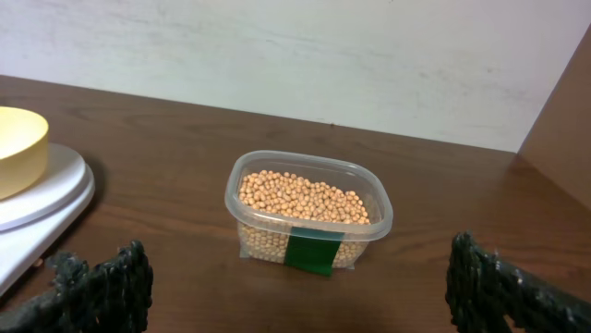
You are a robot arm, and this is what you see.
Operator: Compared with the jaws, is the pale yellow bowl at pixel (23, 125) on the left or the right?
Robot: left
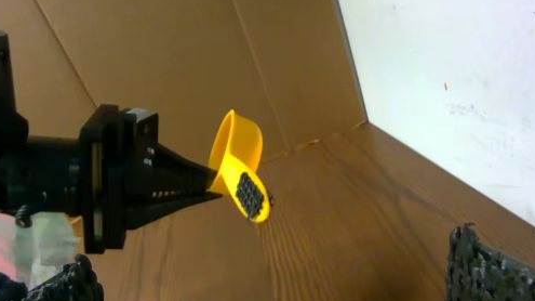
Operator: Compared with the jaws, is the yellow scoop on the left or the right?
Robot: left
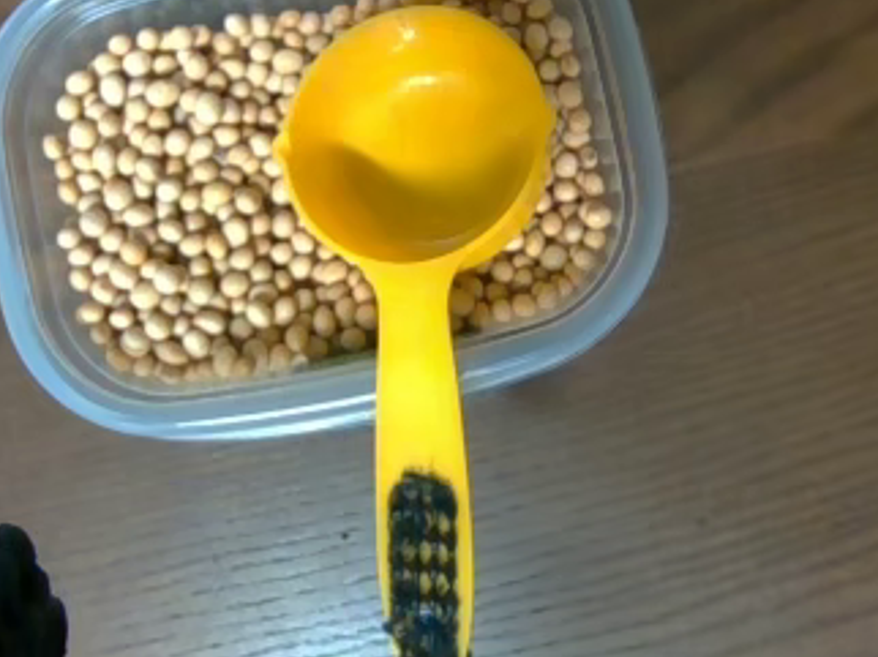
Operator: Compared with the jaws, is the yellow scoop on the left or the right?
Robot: left
